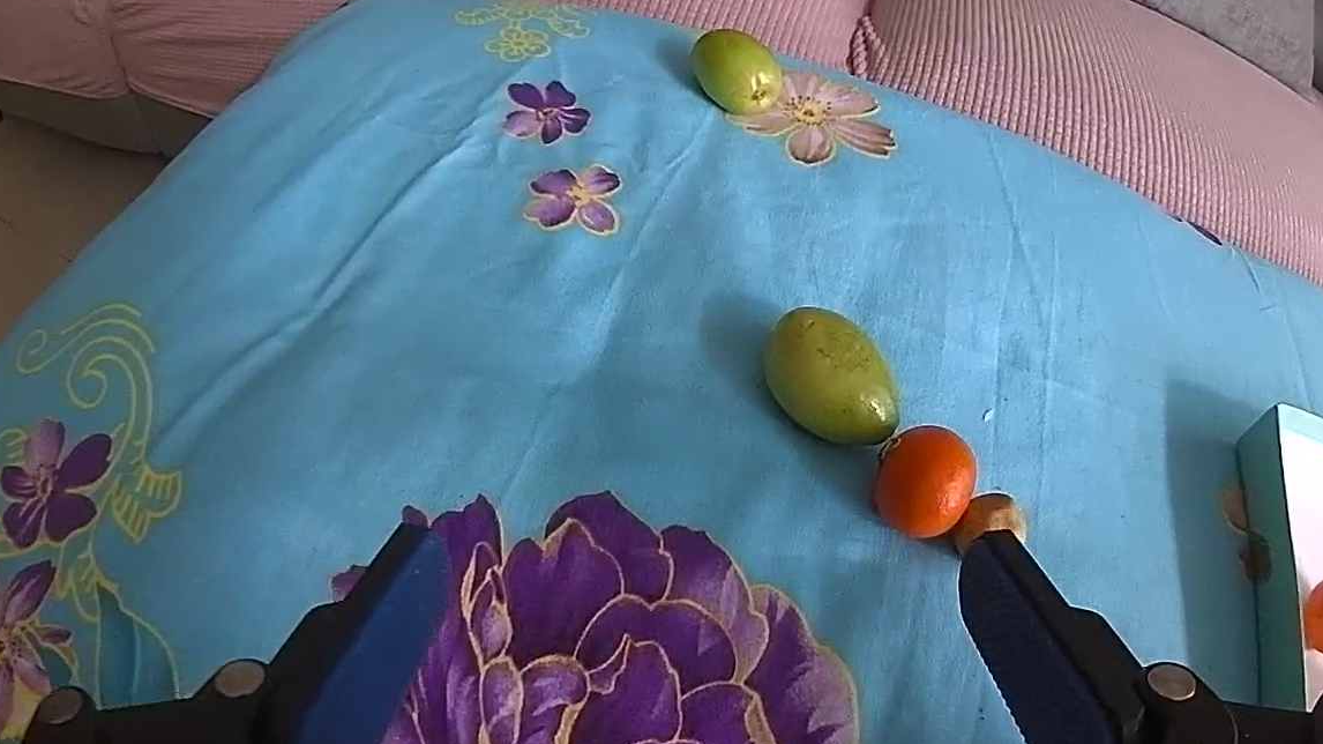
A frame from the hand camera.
Would the green mango need a longer hook than the green fruit @ (737, 69) to pull it in to the camera? Answer: no
If the photo were a map with north at the top, would the green fruit @ (737, 69) be south of the green mango? Answer: no
Suppose one were moved onto the camera's line of sight to the other, both keeping their distances. Which of the green fruit @ (737, 69) or the green mango would be blocked? Answer: the green fruit
